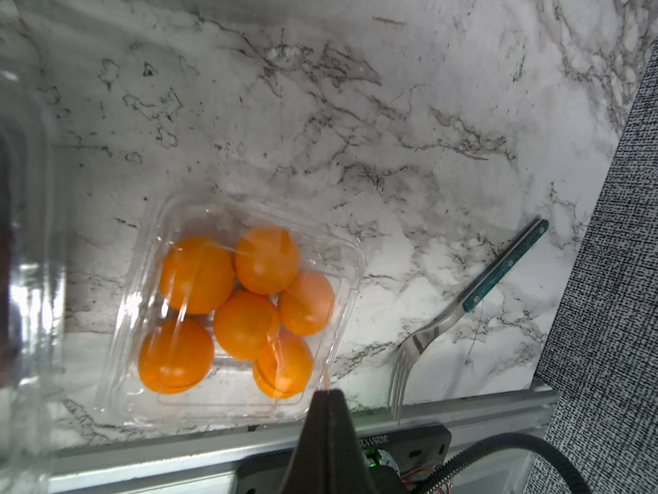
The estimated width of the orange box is 131 mm.
